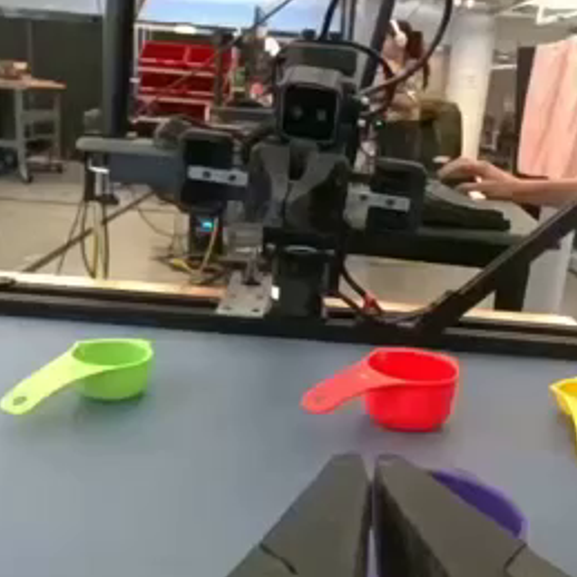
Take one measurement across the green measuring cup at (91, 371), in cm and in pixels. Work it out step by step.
Actual size ~ 9.8 cm
Edges: (20, 381), (150, 364)
Size in the image = sqrt((150 - 20)**2 + (381 - 364)**2) = 131 px
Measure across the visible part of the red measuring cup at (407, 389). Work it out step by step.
Actual size ~ 9.3 cm
Edges: (335, 375), (453, 399)
Size in the image = sqrt((453 - 335)**2 + (399 - 375)**2) = 120 px
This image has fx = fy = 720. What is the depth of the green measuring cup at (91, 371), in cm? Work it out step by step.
Distance from the camera = focal length * actual size / size in the image = 720 * 9.8 / 131 = 53.9 cm
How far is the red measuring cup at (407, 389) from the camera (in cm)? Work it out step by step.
Distance from the camera = focal length * actual size / size in the image = 720 * 9.3 / 120 = 55.8 cm
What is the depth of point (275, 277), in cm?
76.6
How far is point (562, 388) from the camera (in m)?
0.623
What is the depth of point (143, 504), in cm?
43.8
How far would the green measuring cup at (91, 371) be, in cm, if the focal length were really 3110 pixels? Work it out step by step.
Distance from the camera = focal length * actual size / size in the image = 3110 * 9.8 / 131 = 232.7 cm
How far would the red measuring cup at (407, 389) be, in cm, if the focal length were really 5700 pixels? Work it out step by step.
Distance from the camera = focal length * actual size / size in the image = 5700 * 9.3 / 120 = 441.8 cm
